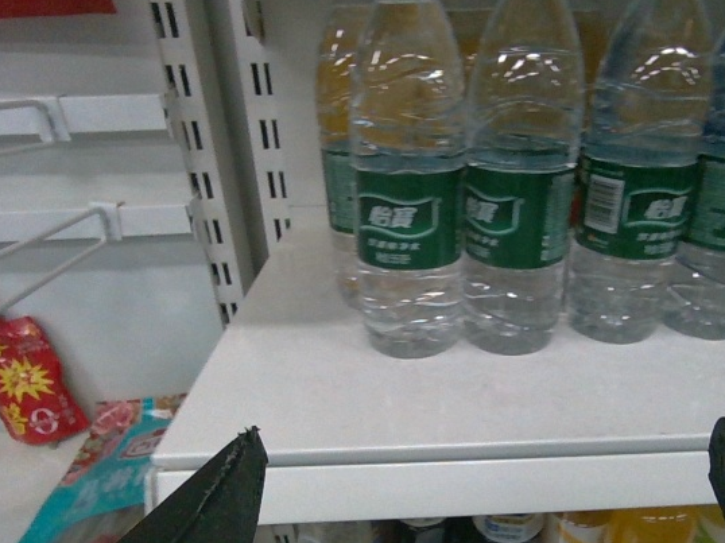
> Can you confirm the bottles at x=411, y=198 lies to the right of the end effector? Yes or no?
no
